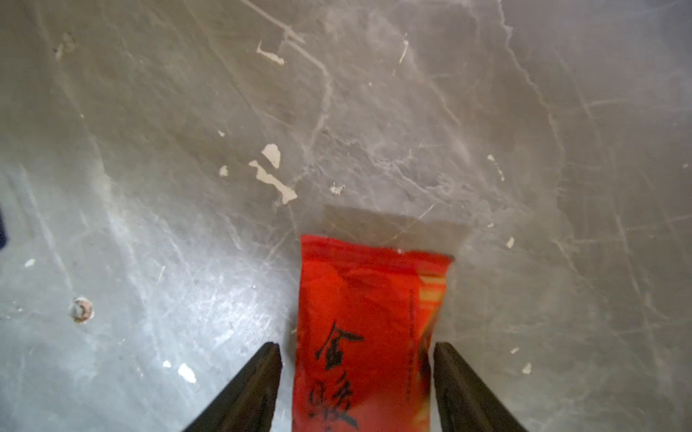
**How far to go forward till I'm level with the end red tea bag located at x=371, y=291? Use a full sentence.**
The remaining forward travel before the fingers are even with the end red tea bag located at x=371, y=291 is 0.5 centimetres.

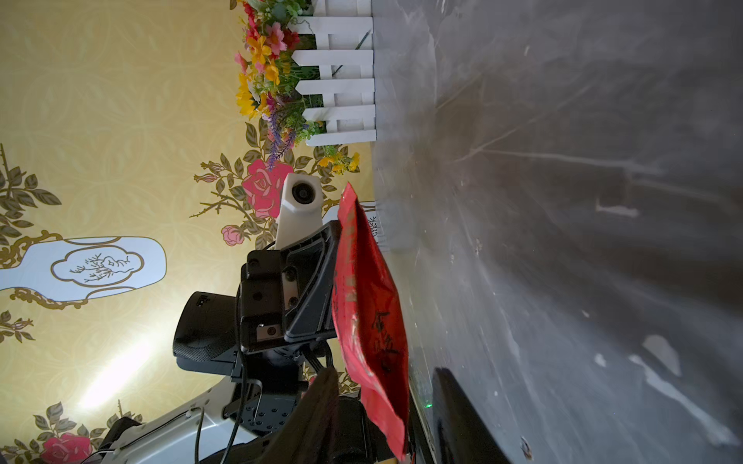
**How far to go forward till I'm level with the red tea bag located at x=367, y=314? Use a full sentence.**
The remaining forward travel before the fingers are even with the red tea bag located at x=367, y=314 is 1.6 centimetres.

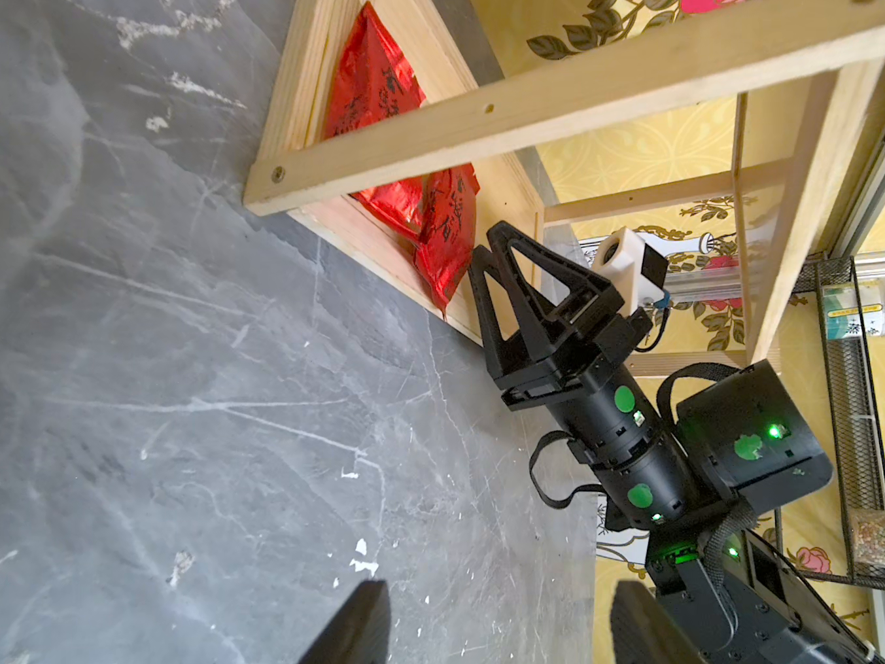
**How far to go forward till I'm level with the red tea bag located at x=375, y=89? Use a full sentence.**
The remaining forward travel before the fingers are even with the red tea bag located at x=375, y=89 is 15.9 centimetres.

